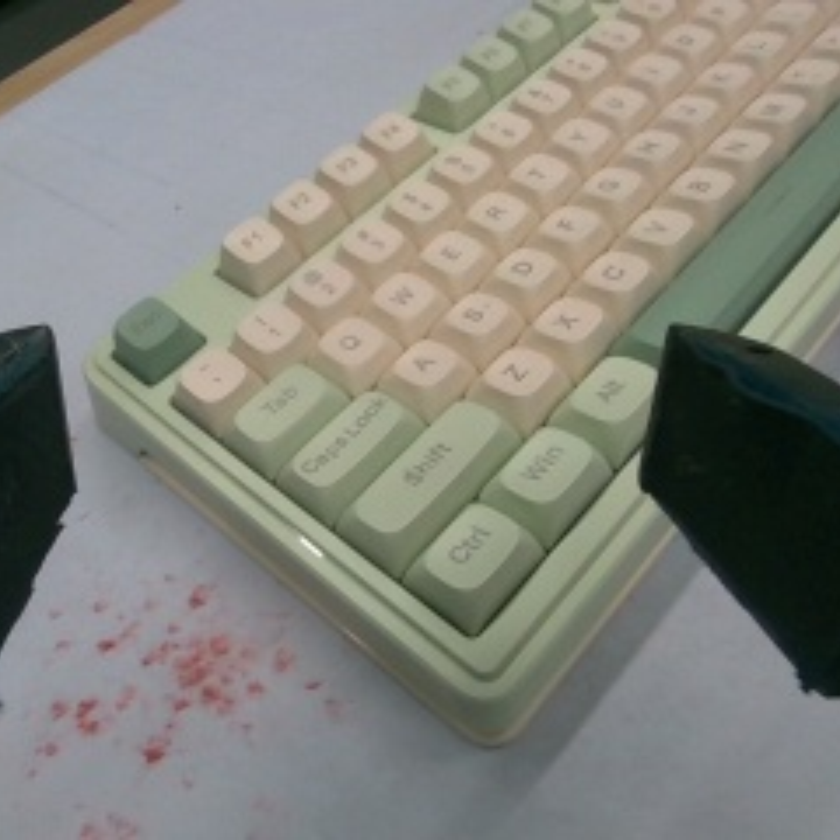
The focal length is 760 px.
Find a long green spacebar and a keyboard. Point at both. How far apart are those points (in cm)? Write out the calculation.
Long green spacebar: at (736, 267), depth ≈ 17.3 cm
Keyboard: at (666, 162), depth ≈ 20.0 cm
Difference in the image plane ≈ 3.4 cm
Depth difference = 20.0 - 17.3 = 2.7 cm
Distance = sqrt(difference in the image plane^2 + depth difference^2) = sqrt(3.4^2 + 2.7^2) = 4.3 cm
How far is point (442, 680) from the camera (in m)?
0.139
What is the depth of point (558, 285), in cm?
18.4
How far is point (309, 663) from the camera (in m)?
0.168
